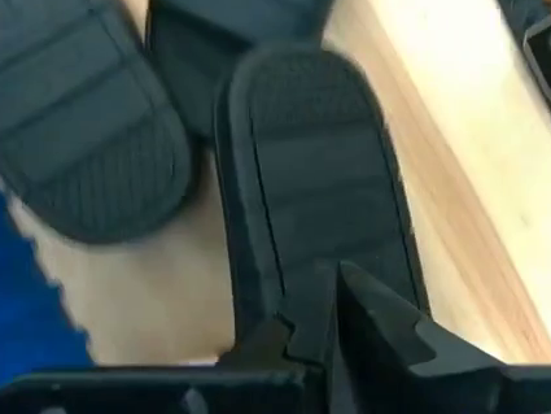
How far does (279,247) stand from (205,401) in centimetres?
13.2

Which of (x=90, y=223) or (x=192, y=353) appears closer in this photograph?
(x=90, y=223)

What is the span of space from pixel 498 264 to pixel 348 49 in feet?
0.537

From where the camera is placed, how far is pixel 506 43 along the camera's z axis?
251mm

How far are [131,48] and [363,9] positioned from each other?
0.138 m

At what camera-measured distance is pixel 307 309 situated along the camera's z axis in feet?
0.247

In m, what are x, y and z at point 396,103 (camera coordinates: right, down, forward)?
(0.074, -0.064, 0.254)

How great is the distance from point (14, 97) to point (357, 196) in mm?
162

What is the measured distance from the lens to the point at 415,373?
0.179 feet

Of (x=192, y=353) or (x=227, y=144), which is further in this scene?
(x=192, y=353)

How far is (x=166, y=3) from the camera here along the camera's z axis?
0.209 metres

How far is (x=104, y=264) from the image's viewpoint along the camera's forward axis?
0.262m

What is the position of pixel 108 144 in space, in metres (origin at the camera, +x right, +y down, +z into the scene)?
(-0.082, -0.031, 0.211)

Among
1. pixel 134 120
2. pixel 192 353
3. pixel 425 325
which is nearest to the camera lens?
pixel 425 325

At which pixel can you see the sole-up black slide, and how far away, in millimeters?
(326, 201), 178 millimeters

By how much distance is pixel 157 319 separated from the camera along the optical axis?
0.263 m

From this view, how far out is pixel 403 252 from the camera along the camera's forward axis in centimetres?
18.8

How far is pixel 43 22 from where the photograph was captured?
196mm
